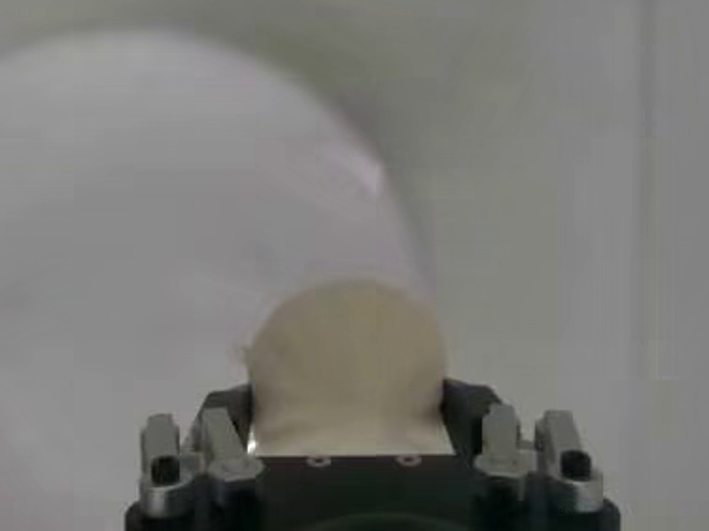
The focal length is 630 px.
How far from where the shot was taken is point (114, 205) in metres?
0.33

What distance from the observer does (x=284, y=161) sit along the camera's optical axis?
14.20 inches

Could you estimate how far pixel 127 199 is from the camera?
1.105 ft

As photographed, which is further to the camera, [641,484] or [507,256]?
[641,484]

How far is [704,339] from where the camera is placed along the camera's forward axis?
1.587 ft

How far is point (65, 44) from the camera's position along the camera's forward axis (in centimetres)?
30.2

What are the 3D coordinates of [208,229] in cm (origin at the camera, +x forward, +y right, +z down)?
(35.4, -8.4, -2.1)

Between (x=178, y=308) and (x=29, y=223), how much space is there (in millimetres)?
91

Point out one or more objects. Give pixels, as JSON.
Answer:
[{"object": "baozi", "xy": [348, 363]}]

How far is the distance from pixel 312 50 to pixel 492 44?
128 millimetres

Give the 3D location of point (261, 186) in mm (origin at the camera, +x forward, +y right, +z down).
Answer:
(362, -54, -46)

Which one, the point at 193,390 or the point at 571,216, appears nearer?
the point at 193,390

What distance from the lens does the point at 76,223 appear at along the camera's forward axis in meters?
0.33

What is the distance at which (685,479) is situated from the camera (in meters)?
0.48

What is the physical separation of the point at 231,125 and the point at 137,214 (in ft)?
0.24

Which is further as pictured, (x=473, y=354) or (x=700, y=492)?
(x=700, y=492)

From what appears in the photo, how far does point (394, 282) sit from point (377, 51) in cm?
14.6

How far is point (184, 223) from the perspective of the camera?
34.9 cm
